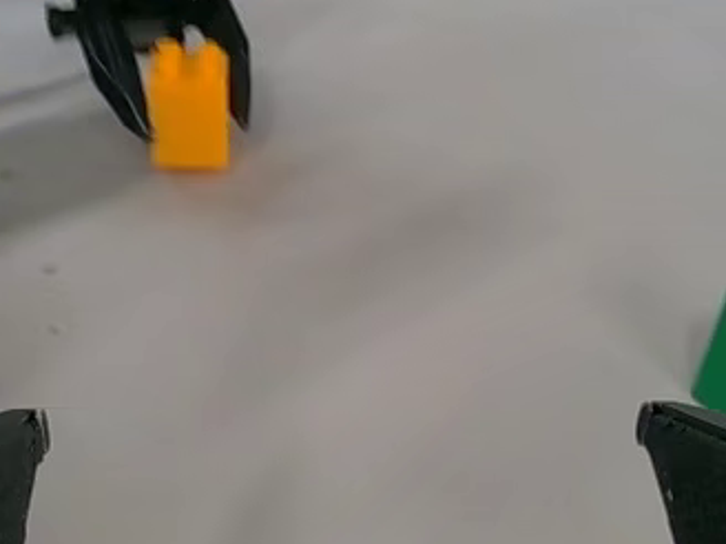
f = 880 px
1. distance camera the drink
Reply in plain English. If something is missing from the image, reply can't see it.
can't see it
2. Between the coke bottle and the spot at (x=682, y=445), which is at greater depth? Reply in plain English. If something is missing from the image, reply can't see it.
can't see it
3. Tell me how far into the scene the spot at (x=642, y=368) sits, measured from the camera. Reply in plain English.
Along the camera's viewing axis, the spot at (x=642, y=368) is 27.1 cm out.
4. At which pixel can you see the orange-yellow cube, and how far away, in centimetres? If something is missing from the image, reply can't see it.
(x=191, y=100), 34.6 cm
